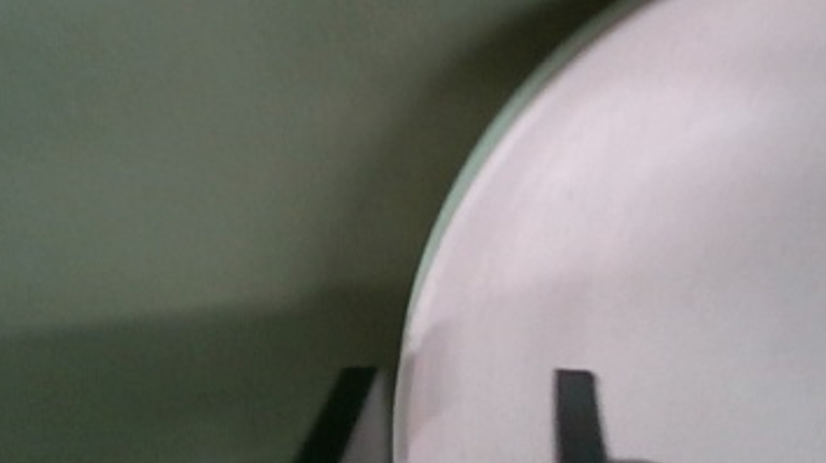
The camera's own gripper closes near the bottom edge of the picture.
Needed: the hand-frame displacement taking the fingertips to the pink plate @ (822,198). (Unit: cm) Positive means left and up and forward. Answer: (-7.6, 4.1, 3.6)
